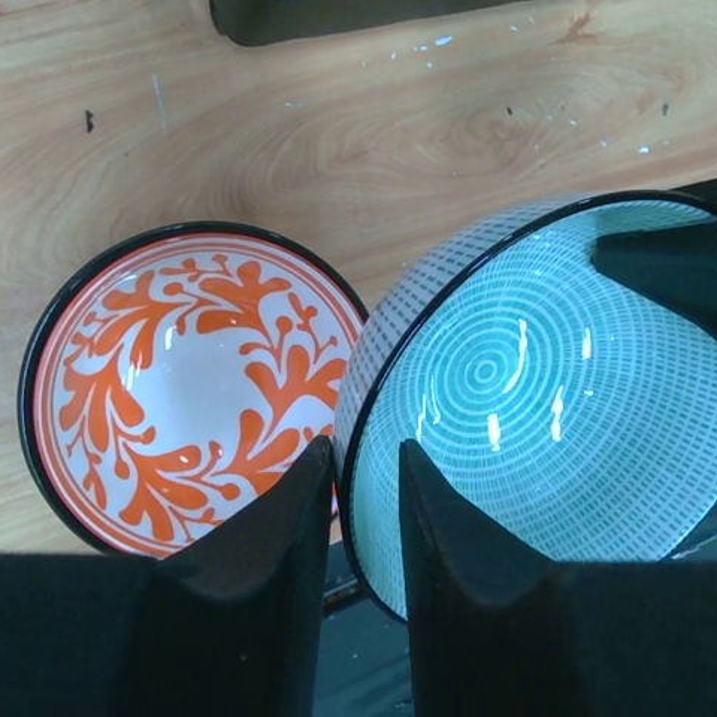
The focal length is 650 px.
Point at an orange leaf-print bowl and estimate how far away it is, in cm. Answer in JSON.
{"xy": [194, 336], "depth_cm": 25.3}
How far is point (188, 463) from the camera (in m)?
0.255
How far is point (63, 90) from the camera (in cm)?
24.9
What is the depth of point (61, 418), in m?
0.209
